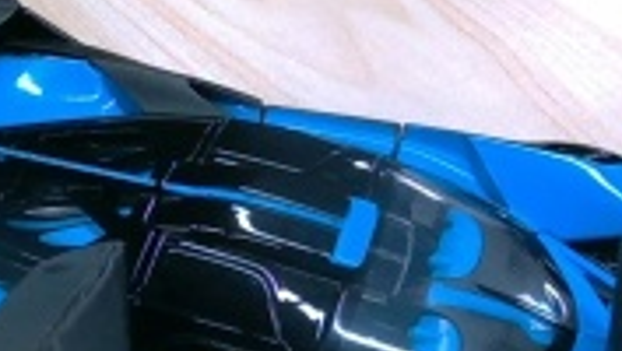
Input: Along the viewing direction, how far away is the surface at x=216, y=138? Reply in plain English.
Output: Measured from the camera, the surface at x=216, y=138 is 4.7 inches away.
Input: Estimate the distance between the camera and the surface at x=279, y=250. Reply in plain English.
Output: The distance from the camera to the surface at x=279, y=250 is 4.0 inches.
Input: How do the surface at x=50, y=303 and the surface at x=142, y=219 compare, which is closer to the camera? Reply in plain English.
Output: In this photo, of the surface at x=50, y=303 and the surface at x=142, y=219, the one closer to the camera is the surface at x=50, y=303.
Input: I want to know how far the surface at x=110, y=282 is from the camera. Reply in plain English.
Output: The scene depth at the surface at x=110, y=282 is 3.2 inches.
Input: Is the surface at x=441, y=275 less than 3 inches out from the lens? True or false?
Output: false
